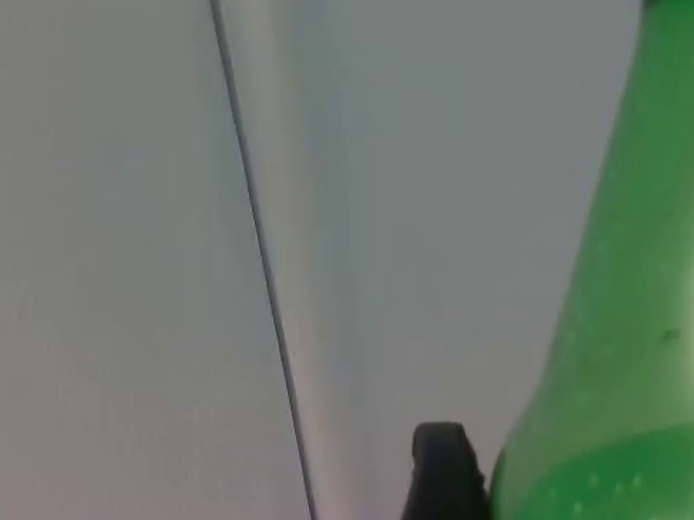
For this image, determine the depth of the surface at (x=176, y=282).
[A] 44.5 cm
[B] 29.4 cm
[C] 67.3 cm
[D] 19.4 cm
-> B
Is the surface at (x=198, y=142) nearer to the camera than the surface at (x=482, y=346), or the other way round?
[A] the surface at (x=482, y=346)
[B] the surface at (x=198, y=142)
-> B
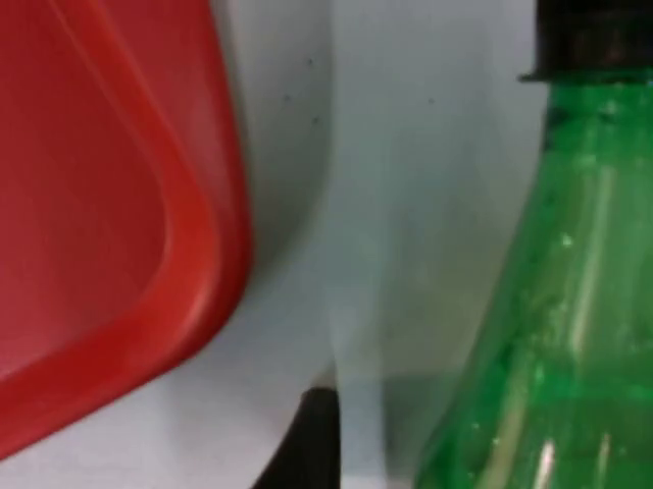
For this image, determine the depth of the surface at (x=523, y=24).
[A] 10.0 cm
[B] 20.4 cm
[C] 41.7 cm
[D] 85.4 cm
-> A
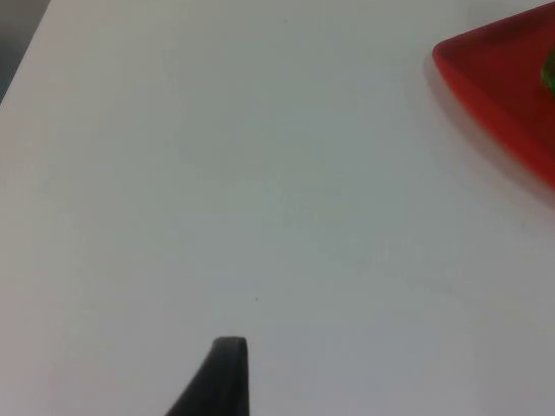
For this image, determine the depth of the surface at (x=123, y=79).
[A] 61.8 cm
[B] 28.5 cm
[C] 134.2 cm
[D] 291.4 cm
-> A
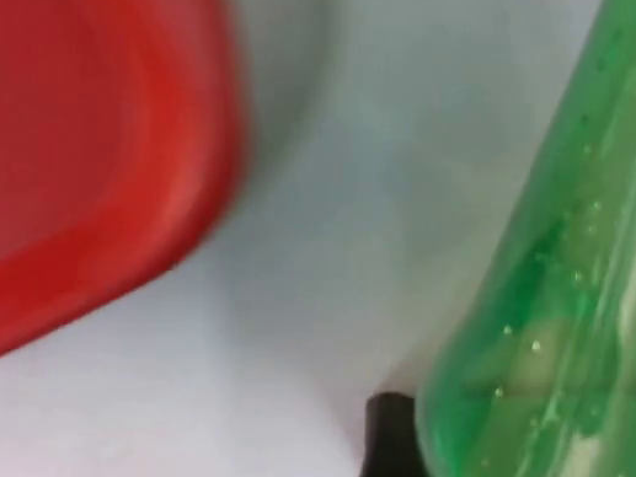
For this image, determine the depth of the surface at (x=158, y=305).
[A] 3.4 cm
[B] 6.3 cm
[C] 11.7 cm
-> C
